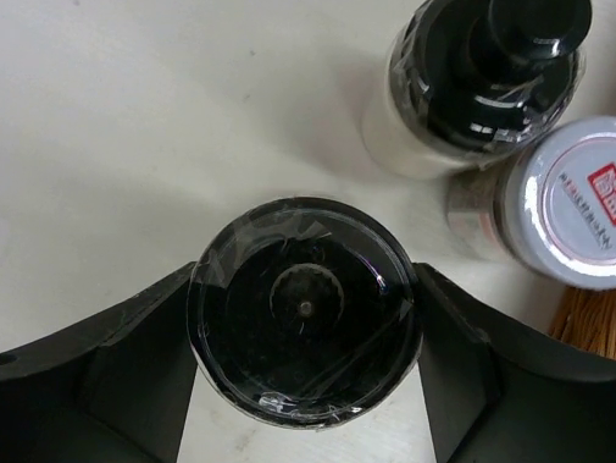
When the spot at (420, 165) and the spot at (323, 390) are compared by distance to the camera, the closer is the spot at (323, 390).
When the spot at (61, 346) and the spot at (129, 1) are compared by camera distance, the farther is the spot at (129, 1).
In camera coordinates, the spot at (409, 94) has a depth of 0.152 m.
Straight-line distance, the spot at (61, 346) to the spot at (409, 94): 0.120 m.
Looking through the camera, the spot at (350, 189) is about 0.257 m away.
The spot at (31, 202) sits 0.259 m from the camera.
The segment joining the spot at (129, 1) and the spot at (420, 165) has a length of 0.180 m.
